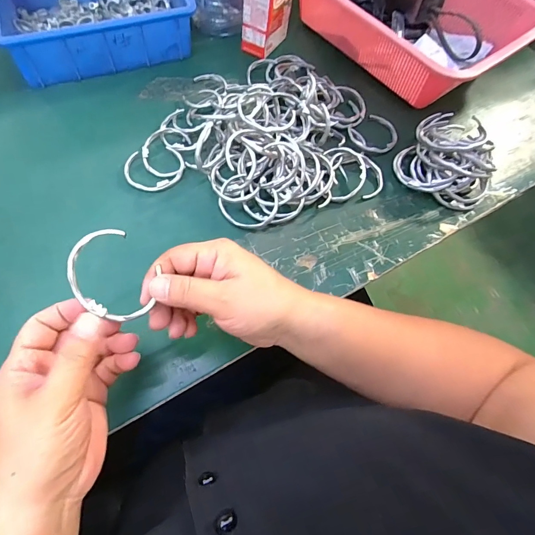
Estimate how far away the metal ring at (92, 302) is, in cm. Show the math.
Edge pixels: (86, 234), (125, 322)
Real size ≈ 6.7 cm
Size in the image = sqrt((125 - 86)^2 + (322 - 234)^2) = 96 px
Focal length ≈ 340 px
Distance = focal length * real size / size in the image = 340 * 6.7 / 96 = 23.7 cm
